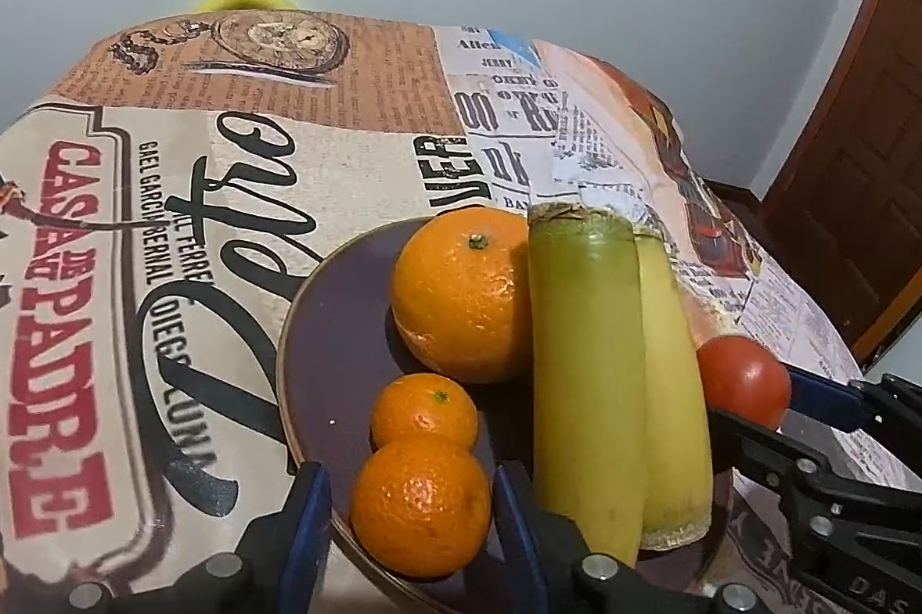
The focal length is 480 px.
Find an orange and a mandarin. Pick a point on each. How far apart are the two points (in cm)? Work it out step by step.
Orange: at (419, 496), depth ≈ 11.5 cm
Mandarin: at (419, 403), depth ≈ 14.2 cm
Difference across the image ≈ 2.0 cm
Depth difference = 14.2 - 11.5 = 2.7 cm
Distance = √(difference across the image² + depth difference²) = √(2.0² + 2.7²) = 3.4 cm
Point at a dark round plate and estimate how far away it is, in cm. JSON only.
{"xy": [341, 347], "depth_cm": 17.0}
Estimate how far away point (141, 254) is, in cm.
20.1
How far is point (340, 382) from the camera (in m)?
0.162
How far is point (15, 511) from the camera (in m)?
0.111
